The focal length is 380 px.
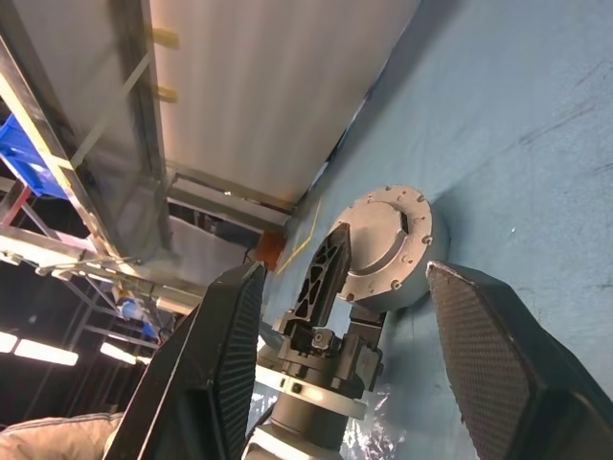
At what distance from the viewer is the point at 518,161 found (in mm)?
221

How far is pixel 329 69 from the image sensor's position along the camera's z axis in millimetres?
693

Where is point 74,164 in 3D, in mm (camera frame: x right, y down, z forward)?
(-326, -100, 536)

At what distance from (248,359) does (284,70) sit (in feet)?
2.407

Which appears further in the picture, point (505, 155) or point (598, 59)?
point (505, 155)

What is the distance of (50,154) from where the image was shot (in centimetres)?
51.3

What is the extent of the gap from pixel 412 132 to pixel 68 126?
440 millimetres

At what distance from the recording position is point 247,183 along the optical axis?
105.2cm

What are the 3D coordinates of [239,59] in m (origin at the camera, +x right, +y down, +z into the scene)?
(-0.122, -0.341, 0.736)

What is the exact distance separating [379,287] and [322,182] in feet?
2.064

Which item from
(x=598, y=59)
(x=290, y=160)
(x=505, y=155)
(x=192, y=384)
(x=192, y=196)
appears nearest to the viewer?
(x=192, y=384)

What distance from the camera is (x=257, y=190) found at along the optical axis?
1.071 m

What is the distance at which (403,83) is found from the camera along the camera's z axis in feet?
1.650

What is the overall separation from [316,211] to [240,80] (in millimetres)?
313

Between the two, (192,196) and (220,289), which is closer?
(220,289)

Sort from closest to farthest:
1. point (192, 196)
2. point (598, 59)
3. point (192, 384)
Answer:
1. point (192, 384)
2. point (598, 59)
3. point (192, 196)

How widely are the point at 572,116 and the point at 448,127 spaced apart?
135 mm

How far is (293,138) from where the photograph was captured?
862 mm

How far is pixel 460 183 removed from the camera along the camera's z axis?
0.881ft

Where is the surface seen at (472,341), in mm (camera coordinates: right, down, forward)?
(36, 23, 79)

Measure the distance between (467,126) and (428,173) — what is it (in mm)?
51

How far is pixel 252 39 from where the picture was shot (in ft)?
2.267

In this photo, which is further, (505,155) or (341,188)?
(341,188)
